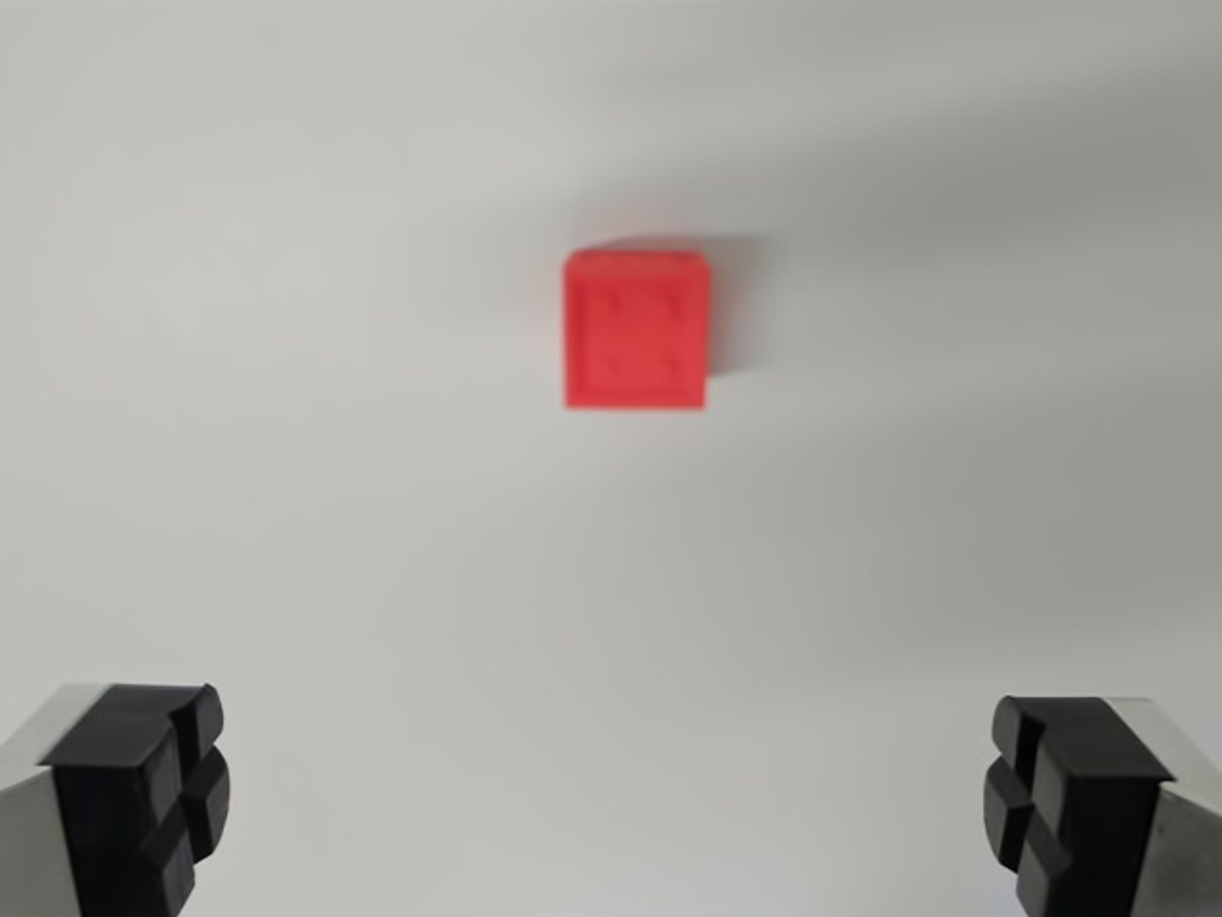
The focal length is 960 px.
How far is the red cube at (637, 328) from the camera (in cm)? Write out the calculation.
True size ≈ 6.0 cm
Opposite edges: (637, 253), (637, 407)
Apparent size = 407 - 253 = 154 px
Depth = focal length × true size / apparent size = 960 × 6.0 / 154 = 37.4 cm
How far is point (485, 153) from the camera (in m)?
0.39
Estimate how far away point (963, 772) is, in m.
0.47
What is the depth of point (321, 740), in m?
0.47
